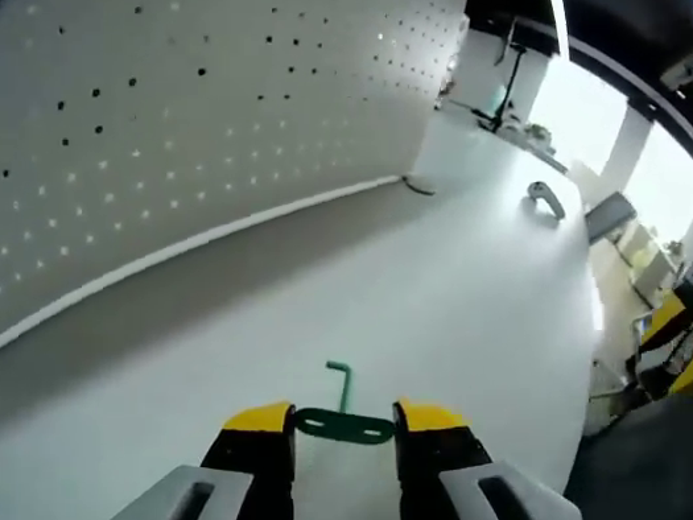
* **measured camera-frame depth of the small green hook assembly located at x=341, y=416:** 103mm
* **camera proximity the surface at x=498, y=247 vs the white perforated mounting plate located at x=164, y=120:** the white perforated mounting plate located at x=164, y=120
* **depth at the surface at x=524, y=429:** 156mm
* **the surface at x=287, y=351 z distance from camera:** 179mm
